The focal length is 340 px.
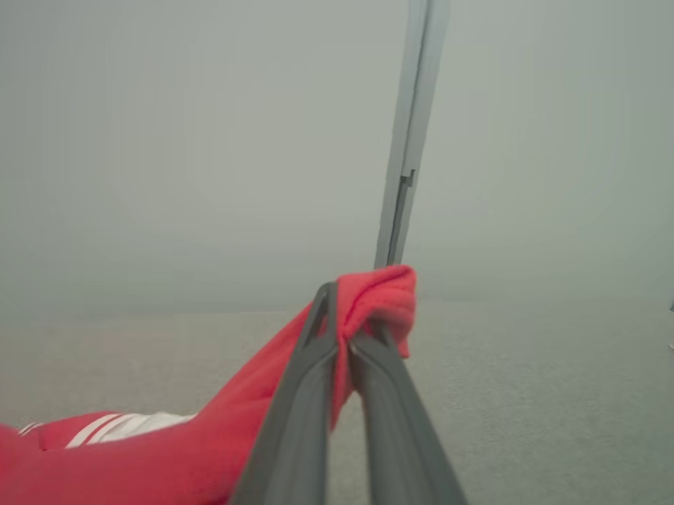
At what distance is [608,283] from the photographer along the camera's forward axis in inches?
35.89

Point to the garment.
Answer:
(114, 456)

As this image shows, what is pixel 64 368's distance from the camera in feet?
1.035

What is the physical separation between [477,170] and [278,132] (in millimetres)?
409

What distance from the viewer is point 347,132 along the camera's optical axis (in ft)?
2.066

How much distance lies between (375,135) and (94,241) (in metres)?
0.535

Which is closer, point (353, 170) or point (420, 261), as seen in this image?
point (353, 170)

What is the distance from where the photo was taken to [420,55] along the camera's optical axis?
610 mm

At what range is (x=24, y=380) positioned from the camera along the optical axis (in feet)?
0.975

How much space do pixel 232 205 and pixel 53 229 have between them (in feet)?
0.986

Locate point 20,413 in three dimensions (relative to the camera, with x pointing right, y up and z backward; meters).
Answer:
(-0.247, -0.126, -0.262)

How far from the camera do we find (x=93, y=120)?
54.7 cm

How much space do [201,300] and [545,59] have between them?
81.7 centimetres

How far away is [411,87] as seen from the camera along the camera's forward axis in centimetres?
62.2

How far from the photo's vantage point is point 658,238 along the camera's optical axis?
2.879 ft

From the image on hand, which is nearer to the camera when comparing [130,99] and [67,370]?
[67,370]

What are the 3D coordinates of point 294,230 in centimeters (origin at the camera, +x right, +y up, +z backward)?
(-8.2, 4.2, -68.3)

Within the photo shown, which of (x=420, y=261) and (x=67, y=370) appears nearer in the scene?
(x=67, y=370)
